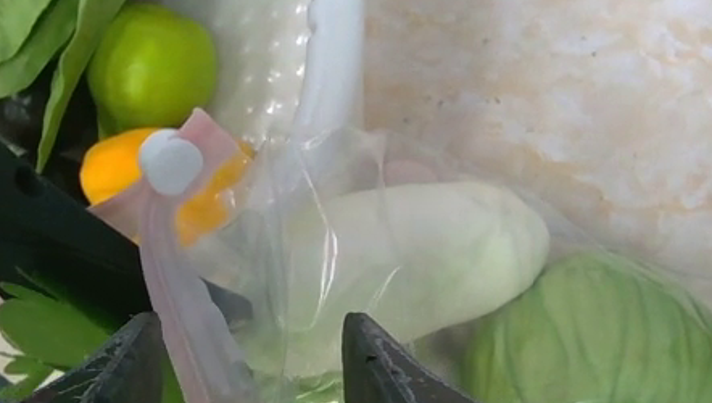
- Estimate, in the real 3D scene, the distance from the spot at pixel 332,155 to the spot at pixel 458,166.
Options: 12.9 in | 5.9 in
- 5.9 in
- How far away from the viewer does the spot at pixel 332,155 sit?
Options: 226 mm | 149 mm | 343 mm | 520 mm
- 226 mm
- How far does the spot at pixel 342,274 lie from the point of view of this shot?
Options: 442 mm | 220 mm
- 220 mm
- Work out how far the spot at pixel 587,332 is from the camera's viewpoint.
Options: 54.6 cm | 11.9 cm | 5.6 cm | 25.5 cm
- 25.5 cm
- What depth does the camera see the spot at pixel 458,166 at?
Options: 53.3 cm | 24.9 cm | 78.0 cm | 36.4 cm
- 36.4 cm
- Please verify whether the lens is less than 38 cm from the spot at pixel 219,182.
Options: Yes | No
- Yes
